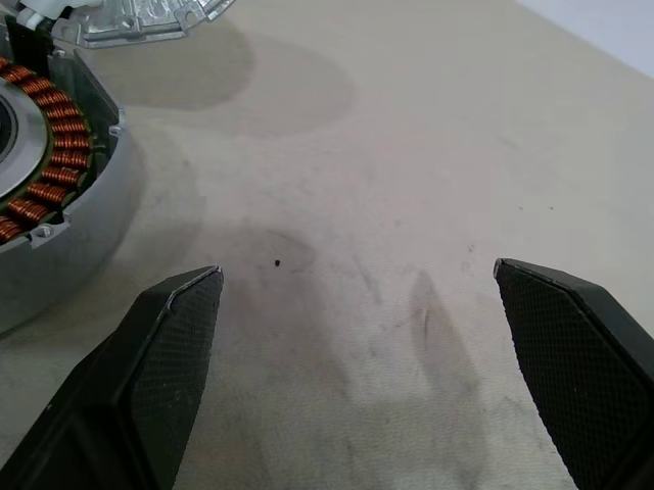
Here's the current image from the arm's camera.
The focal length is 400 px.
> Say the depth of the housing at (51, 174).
9.2 cm
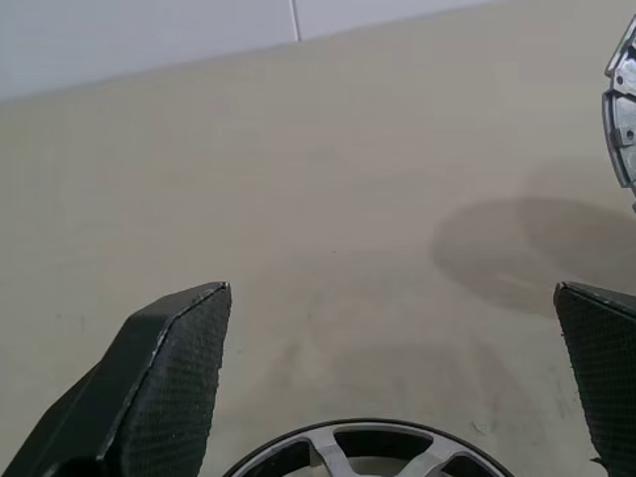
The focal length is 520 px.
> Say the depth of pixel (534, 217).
24.6 cm
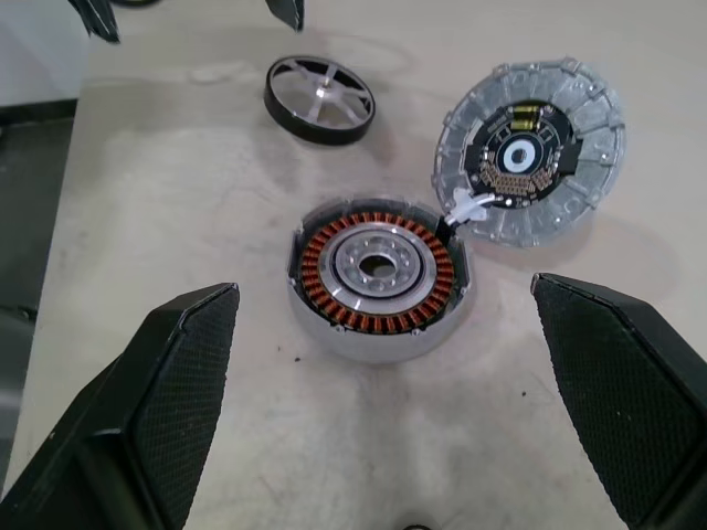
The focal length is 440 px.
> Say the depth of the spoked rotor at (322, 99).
31.0 cm
